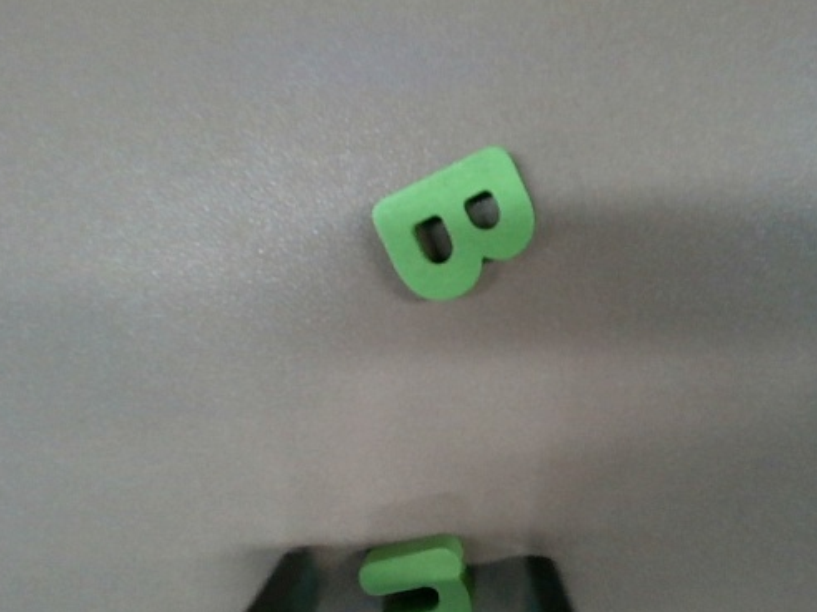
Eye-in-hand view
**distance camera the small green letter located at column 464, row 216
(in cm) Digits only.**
13.2

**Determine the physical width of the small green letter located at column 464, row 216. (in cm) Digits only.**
2.2

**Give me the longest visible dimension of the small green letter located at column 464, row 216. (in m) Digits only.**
0.031

